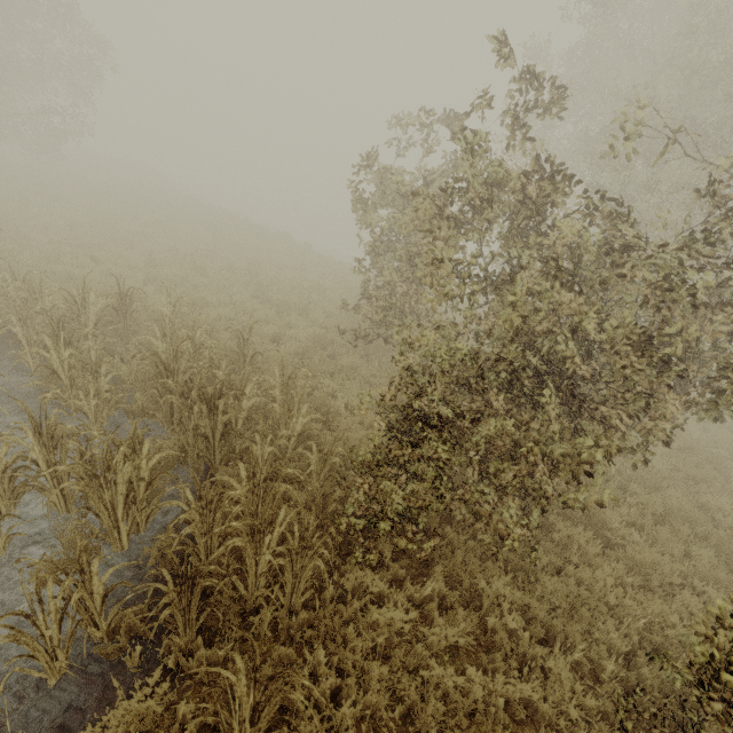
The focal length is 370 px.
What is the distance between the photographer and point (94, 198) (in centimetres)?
2014

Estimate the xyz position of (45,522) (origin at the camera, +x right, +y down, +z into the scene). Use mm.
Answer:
(-4181, 2035, 4770)

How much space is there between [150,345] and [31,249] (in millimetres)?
7235

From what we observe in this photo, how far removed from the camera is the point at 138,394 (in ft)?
22.0

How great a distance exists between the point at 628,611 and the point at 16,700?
6936 millimetres

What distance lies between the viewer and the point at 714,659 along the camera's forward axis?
2.30 meters

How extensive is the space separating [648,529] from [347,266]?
15590 millimetres

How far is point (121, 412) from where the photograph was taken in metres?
6.76

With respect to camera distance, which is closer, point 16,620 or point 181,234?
point 16,620

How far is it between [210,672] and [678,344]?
5990 millimetres

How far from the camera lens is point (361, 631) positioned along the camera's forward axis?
414cm

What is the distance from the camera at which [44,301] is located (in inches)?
334

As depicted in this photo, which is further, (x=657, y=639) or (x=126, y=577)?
(x=657, y=639)

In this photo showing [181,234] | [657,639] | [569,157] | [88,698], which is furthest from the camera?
[181,234]

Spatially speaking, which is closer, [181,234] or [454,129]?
[454,129]

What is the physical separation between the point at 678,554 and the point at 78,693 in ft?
27.9

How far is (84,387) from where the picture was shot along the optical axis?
5.59m

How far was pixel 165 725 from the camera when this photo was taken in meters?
3.30

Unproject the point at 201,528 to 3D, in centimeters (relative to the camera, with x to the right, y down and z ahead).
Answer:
(-189, 185, 419)

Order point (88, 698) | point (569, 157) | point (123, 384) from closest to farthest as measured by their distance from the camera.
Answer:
point (88, 698) → point (123, 384) → point (569, 157)

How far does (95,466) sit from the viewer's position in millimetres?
4715

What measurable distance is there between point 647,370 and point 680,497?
17.9 feet

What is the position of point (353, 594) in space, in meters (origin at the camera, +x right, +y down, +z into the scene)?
(-0.17, 2.92, 4.69)
